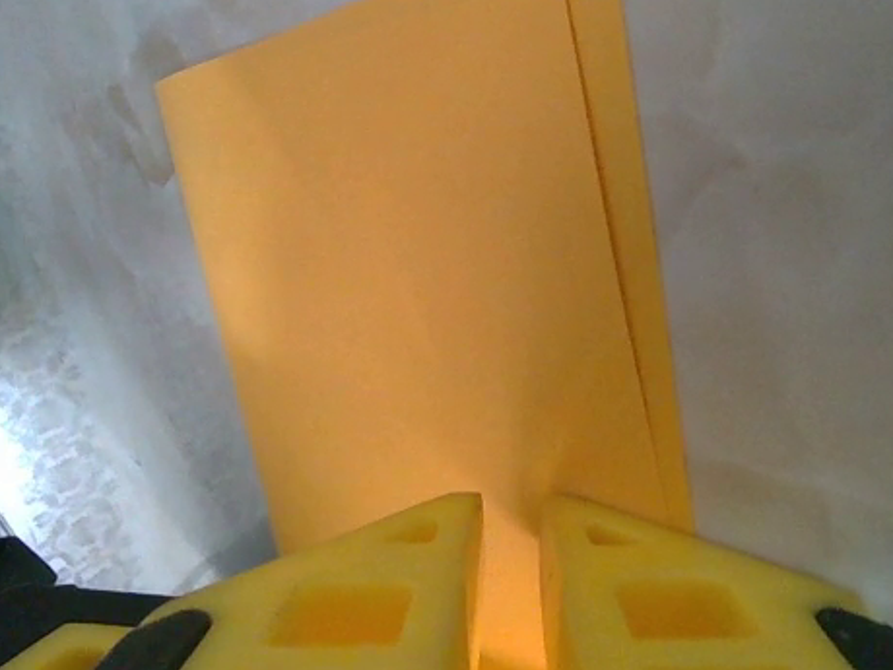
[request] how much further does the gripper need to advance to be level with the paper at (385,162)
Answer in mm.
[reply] approximately 20 millimeters
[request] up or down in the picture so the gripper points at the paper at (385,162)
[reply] up
